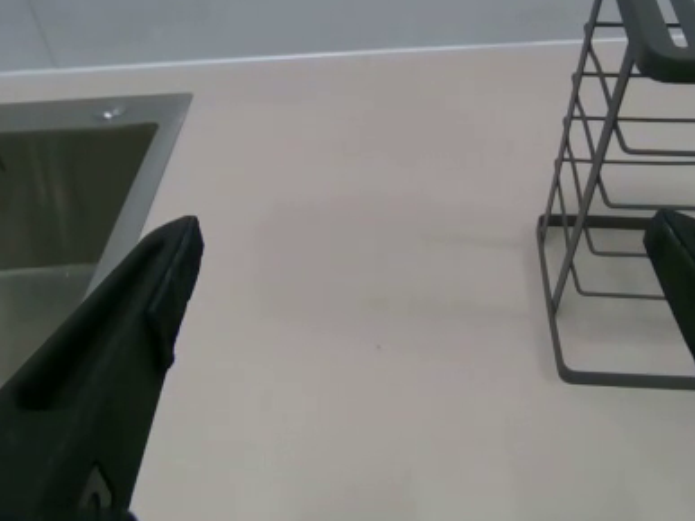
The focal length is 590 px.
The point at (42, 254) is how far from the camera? 66.6 centimetres.
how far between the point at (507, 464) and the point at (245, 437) 14.3 centimetres.
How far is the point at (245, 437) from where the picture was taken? 32.7 centimetres.
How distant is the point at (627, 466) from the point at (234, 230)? 31.5 centimetres.
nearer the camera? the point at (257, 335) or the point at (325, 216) The point at (257, 335).
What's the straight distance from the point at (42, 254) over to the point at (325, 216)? 37.6 centimetres.
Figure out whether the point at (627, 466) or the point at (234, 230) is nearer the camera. The point at (627, 466).
